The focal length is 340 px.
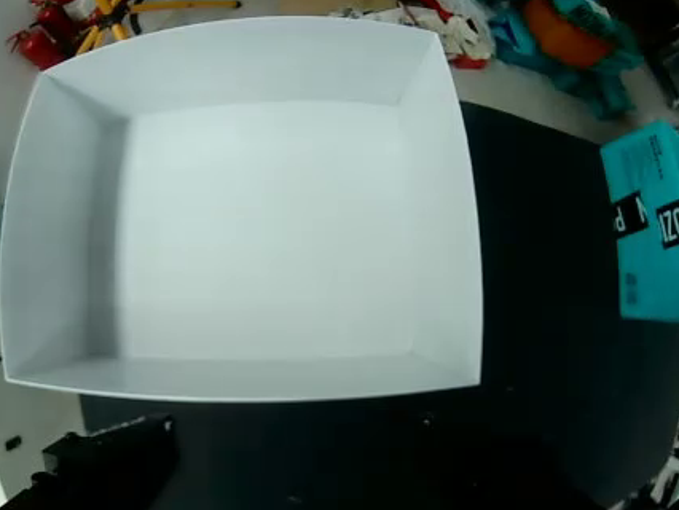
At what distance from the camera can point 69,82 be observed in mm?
231

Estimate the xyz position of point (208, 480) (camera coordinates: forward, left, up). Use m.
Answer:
(0.295, 0.145, -0.252)

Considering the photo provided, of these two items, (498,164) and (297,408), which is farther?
(498,164)

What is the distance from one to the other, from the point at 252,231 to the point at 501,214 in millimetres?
296

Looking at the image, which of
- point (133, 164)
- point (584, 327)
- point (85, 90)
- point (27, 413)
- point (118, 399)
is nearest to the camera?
point (85, 90)

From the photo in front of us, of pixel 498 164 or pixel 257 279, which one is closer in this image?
pixel 257 279

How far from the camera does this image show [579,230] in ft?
1.332

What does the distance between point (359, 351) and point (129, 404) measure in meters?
0.267

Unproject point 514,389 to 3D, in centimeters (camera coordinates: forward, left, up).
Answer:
(35.9, -22.5, -15.8)

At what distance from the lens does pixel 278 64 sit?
29.5 cm

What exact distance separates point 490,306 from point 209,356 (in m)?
0.320

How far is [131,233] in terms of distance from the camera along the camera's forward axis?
1.057ft

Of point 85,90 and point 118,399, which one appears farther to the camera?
point 118,399

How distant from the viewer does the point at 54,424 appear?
733 millimetres

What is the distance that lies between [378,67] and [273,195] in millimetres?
175

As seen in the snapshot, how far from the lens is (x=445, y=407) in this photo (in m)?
0.344

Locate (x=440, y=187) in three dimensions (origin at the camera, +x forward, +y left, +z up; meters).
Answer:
(0.279, -0.087, 0.060)

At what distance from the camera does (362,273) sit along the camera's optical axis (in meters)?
0.350

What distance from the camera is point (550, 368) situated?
0.370m

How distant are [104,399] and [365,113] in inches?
17.91

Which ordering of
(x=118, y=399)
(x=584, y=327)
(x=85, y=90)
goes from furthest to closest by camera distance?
(x=584, y=327) > (x=118, y=399) > (x=85, y=90)

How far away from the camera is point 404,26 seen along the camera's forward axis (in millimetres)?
240

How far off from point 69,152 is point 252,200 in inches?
8.69
